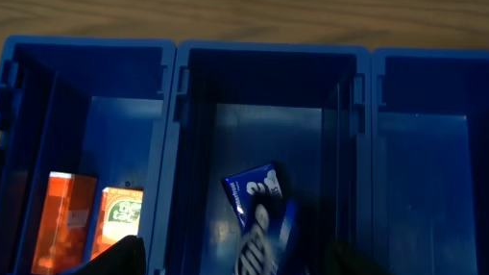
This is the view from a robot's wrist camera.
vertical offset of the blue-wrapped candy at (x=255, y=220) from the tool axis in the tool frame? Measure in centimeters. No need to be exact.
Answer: down by 5
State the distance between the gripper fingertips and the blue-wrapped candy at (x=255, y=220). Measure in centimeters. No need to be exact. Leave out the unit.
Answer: 9
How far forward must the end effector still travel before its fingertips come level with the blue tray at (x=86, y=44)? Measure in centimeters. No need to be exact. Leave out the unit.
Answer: 10
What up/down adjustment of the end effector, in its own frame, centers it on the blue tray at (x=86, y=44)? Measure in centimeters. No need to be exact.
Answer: up by 4
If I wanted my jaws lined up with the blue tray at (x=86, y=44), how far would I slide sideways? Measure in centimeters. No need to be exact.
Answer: left by 9
